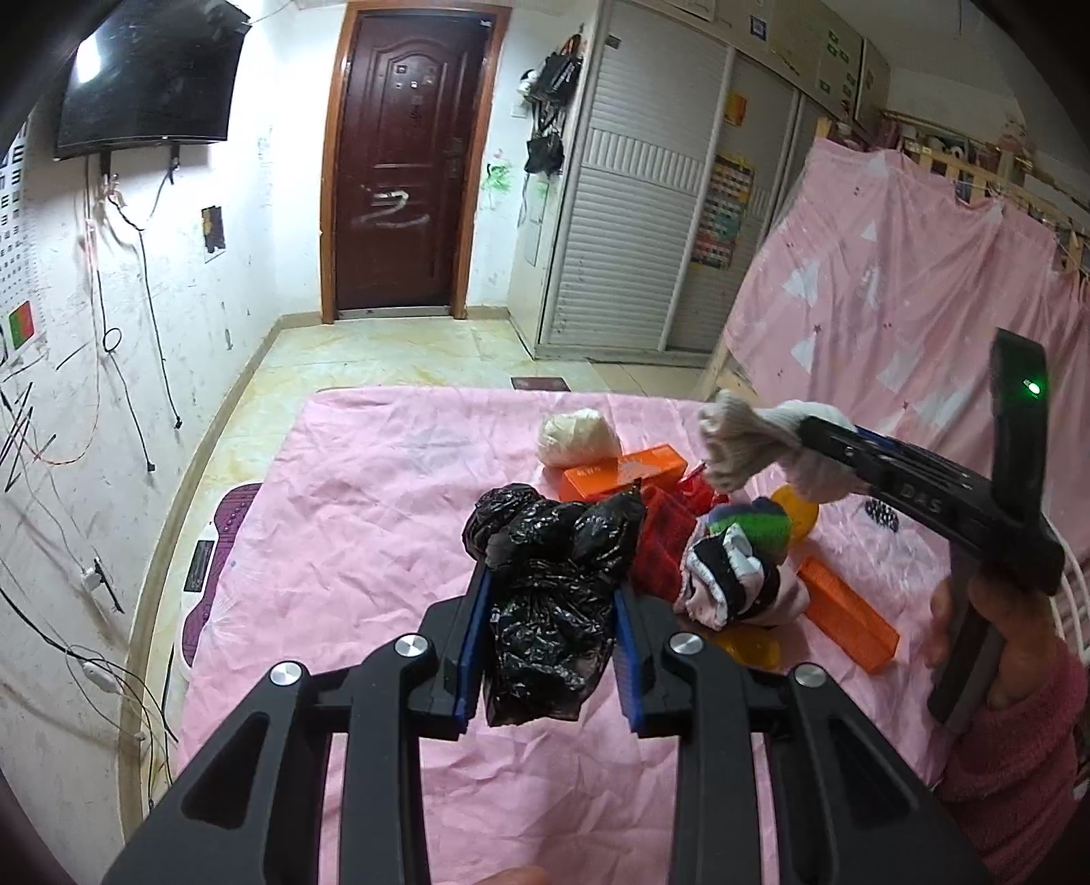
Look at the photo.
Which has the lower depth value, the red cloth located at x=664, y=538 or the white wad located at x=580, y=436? red cloth
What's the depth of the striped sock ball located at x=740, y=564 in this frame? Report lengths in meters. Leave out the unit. 0.160
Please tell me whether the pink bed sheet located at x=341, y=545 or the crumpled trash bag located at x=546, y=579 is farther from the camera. pink bed sheet
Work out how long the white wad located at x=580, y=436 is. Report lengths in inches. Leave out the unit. 2.0
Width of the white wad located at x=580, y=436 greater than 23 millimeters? yes
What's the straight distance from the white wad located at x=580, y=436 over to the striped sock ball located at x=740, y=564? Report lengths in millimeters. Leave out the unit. 132
